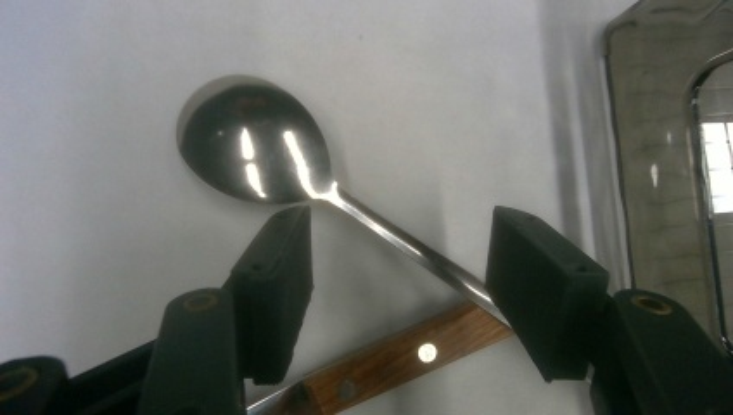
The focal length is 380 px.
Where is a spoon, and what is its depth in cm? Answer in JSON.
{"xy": [253, 149], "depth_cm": 11.3}
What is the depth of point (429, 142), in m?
0.13
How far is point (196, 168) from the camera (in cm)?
11.3
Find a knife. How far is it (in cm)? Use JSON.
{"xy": [462, 331], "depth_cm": 11.7}
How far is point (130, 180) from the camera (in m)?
0.12
